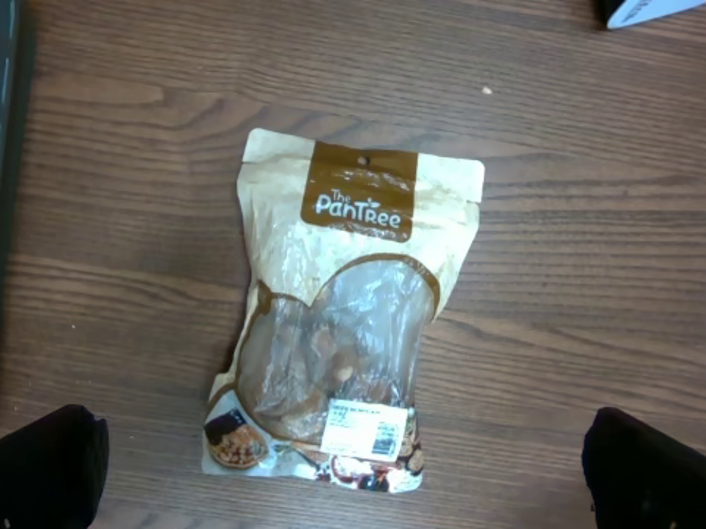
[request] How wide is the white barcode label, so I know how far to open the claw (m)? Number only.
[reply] 0.048
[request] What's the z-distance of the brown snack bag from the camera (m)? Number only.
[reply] 0.298
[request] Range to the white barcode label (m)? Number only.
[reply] 0.295
